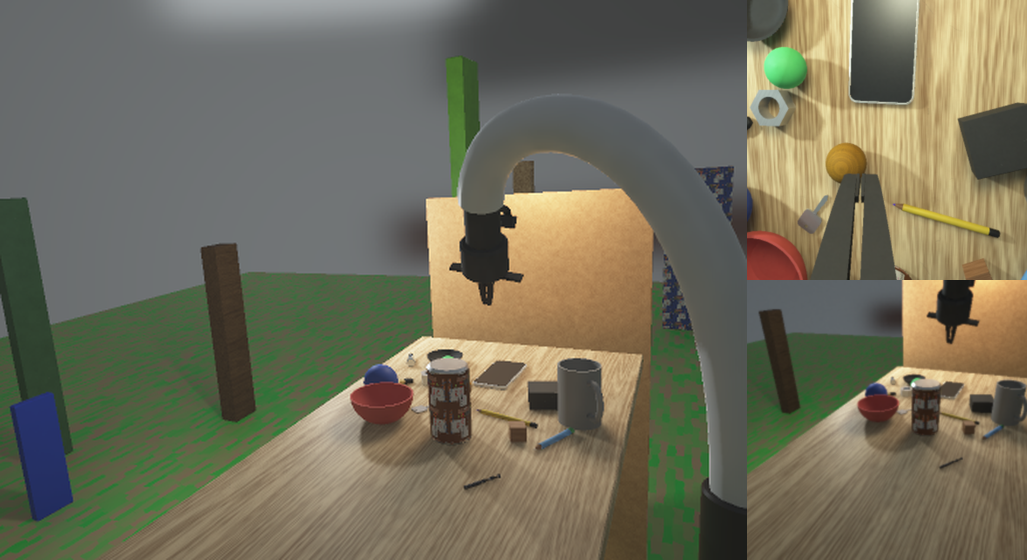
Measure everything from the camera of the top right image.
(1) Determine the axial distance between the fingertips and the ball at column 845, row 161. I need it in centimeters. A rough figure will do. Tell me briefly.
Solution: 11cm more.
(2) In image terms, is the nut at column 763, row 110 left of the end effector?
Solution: yes
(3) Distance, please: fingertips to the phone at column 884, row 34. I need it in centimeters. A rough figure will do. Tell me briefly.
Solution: Estimated at 19cm.
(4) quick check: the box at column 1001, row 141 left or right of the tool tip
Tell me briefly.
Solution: Right, no doubt.
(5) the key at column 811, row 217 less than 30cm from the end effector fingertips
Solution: yes
